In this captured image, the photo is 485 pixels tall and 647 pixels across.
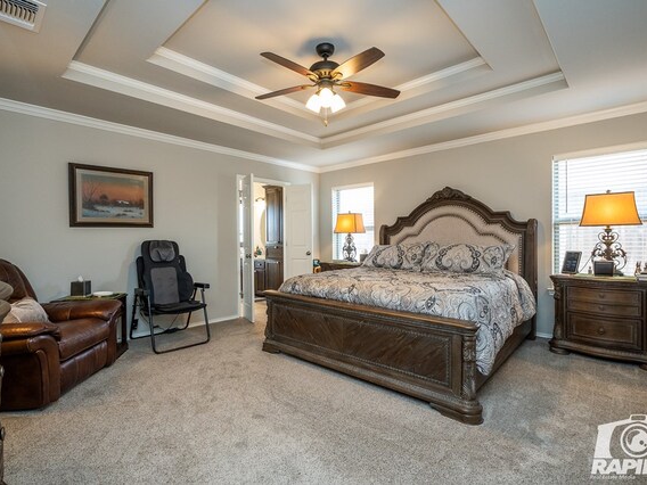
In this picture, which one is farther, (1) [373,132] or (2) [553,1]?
(1) [373,132]

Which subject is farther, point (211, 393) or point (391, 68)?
point (391, 68)

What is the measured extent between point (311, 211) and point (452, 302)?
3350 millimetres

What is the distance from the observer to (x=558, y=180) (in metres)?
3.98

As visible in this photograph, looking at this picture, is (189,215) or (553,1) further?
(189,215)

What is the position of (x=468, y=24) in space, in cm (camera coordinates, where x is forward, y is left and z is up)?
(240, -99, 148)

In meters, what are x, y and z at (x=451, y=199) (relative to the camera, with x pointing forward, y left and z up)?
(4.63, -1.67, 0.56)

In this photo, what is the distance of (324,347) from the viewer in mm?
3178

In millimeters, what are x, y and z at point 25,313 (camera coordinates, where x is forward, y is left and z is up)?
(2566, 2177, -520)

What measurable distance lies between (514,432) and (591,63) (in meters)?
2.70

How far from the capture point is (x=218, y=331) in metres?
4.39

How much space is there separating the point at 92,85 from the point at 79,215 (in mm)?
1453

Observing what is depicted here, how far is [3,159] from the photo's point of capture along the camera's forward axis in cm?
331

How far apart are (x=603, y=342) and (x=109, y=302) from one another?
181 inches

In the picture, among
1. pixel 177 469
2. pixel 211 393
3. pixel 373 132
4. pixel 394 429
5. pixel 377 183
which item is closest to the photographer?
pixel 177 469

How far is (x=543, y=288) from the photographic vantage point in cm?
403

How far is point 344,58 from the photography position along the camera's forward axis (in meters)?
3.09

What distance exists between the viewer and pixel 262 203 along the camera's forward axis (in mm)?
7538

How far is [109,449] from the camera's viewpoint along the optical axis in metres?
1.98

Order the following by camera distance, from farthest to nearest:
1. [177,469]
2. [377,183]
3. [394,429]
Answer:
1. [377,183]
2. [394,429]
3. [177,469]

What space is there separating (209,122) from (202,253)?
5.81ft

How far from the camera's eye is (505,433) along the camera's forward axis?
2.14 m

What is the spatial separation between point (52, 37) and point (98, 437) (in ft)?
8.42
